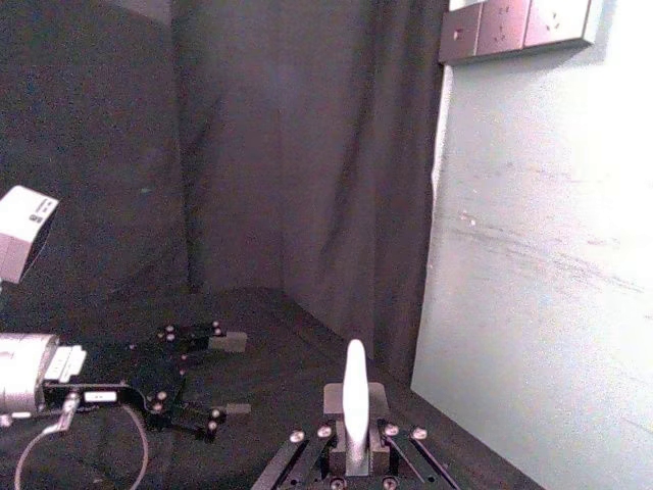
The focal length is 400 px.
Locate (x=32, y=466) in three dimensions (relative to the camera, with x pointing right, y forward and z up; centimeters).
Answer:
(-26.3, 35.7, -19.7)

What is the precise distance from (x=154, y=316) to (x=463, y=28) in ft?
2.46

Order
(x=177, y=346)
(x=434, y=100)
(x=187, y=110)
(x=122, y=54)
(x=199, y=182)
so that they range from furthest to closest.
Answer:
(x=434, y=100), (x=199, y=182), (x=187, y=110), (x=122, y=54), (x=177, y=346)

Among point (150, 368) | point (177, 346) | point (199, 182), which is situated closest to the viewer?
point (150, 368)

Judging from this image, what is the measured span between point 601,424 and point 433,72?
0.67 m

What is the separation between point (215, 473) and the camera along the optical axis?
14.68 inches

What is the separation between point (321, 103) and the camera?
0.77 m

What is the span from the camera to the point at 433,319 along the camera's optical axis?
883 millimetres

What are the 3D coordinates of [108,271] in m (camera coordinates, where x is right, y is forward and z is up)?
(-0.382, 0.703, -0.044)

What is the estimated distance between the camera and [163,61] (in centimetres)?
64.3

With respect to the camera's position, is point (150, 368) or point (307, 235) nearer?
point (150, 368)

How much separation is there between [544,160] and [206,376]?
618 millimetres

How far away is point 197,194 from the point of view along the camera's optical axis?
738 millimetres

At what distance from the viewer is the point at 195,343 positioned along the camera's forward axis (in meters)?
0.37

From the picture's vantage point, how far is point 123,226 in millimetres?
693

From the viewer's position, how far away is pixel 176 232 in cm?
74.1

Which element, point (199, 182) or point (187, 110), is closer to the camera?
point (187, 110)

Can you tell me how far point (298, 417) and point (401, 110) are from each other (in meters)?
0.60

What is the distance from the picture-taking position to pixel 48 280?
0.66m

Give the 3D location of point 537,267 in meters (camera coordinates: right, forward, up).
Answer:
(0.360, 0.682, -0.038)

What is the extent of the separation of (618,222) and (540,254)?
0.414 ft

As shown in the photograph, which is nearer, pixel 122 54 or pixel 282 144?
pixel 122 54

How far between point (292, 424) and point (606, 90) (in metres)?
0.63
